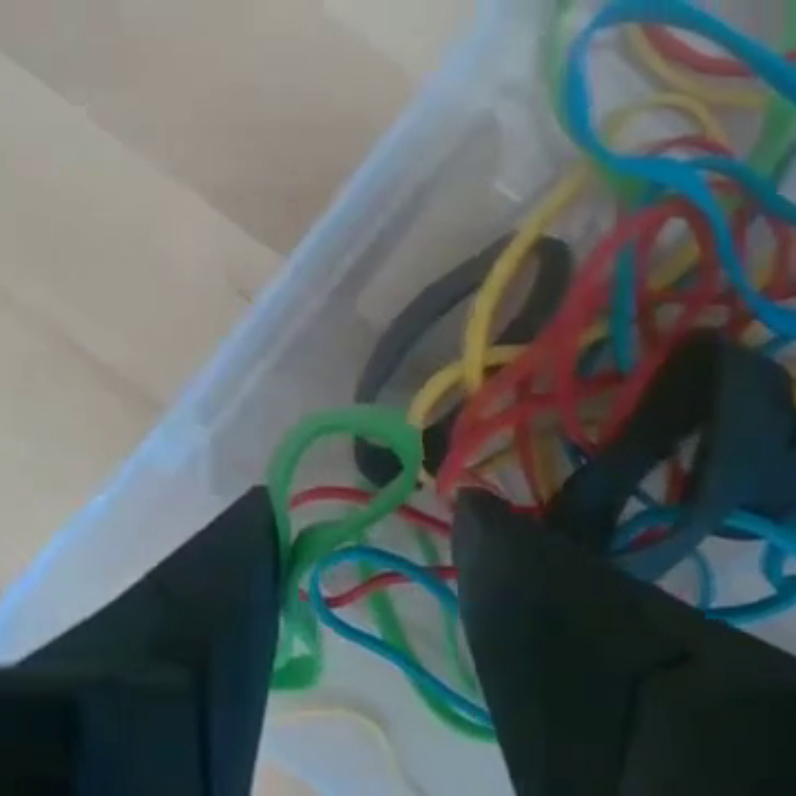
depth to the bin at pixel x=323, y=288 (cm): 16.3
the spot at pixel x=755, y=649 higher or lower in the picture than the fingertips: lower
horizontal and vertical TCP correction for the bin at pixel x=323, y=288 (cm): 0.5 left, then 2.1 up
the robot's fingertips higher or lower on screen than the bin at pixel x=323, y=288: lower
